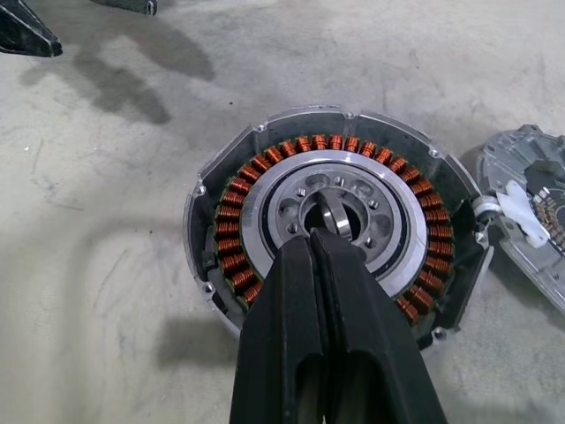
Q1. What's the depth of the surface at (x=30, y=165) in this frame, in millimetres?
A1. It's 159 mm away.

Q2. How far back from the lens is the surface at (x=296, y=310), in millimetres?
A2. Depth: 64 mm.

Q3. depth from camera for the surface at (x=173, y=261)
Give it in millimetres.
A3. The surface at (x=173, y=261) sits about 136 mm away.

